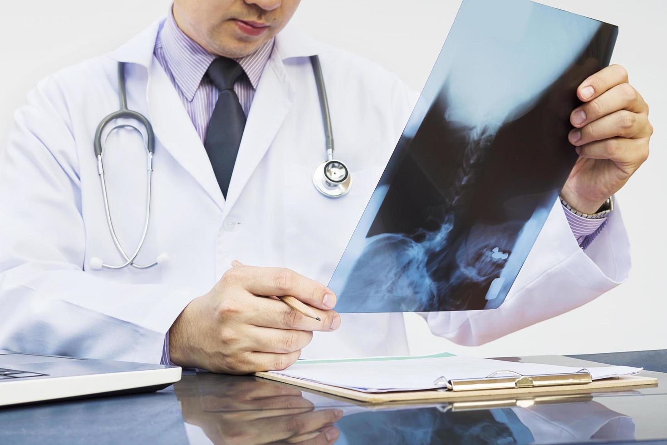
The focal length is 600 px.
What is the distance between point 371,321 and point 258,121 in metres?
0.40

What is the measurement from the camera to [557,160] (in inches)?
28.7

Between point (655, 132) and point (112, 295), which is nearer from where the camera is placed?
point (112, 295)

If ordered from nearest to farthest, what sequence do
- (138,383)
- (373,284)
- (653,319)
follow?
(138,383) → (373,284) → (653,319)

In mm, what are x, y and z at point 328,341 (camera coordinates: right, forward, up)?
(-9, 1019, -201)

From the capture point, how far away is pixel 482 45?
637 millimetres

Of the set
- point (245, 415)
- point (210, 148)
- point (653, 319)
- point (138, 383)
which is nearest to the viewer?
point (245, 415)

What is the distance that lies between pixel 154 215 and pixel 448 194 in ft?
1.82

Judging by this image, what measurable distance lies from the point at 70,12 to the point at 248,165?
3.20 feet

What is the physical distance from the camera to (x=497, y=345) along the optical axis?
1878 mm

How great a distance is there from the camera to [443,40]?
1910 mm

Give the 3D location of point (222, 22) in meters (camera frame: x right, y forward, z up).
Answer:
(-0.19, 1.00, 0.33)

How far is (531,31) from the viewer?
2.20ft

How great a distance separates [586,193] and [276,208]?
0.50m

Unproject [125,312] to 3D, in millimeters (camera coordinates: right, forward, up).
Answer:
(-250, 726, -109)

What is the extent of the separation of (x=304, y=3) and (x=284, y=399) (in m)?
1.54

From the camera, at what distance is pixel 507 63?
659 mm

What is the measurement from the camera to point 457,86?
63 cm

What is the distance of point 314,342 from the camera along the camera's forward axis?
1009 mm

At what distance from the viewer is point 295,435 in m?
0.33

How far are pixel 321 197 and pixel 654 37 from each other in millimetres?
1563

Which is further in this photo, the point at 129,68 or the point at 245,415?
the point at 129,68

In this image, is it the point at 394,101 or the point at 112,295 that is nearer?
the point at 112,295
